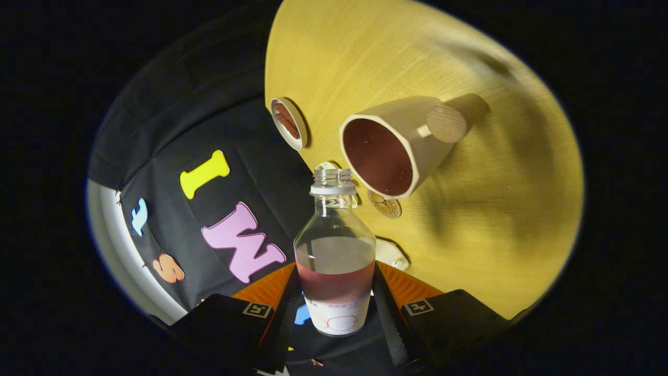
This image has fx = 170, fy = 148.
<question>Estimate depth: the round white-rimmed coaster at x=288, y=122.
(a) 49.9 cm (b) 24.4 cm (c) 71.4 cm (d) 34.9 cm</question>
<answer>(a) 49.9 cm</answer>
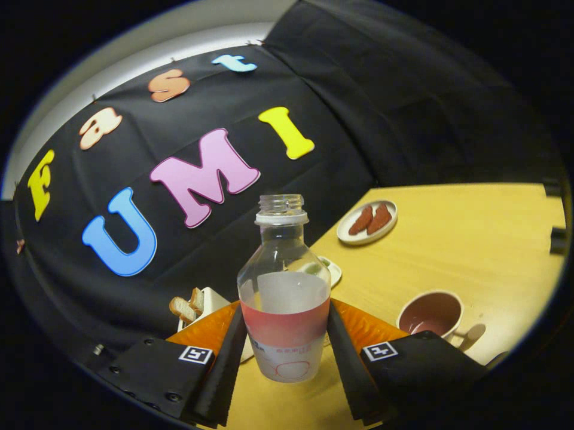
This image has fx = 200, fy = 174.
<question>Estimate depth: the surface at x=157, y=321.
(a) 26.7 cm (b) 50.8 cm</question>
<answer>(b) 50.8 cm</answer>
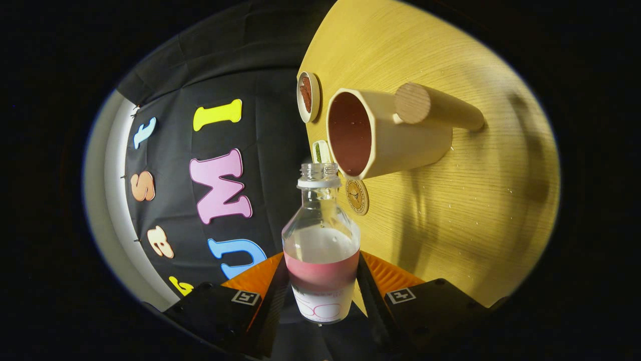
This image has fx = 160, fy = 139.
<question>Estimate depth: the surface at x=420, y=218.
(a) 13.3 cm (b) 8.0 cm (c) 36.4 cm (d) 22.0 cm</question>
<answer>(d) 22.0 cm</answer>
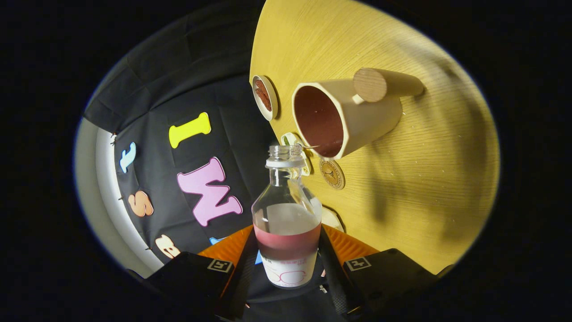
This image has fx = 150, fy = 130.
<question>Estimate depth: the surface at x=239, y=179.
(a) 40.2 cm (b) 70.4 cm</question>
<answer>(b) 70.4 cm</answer>
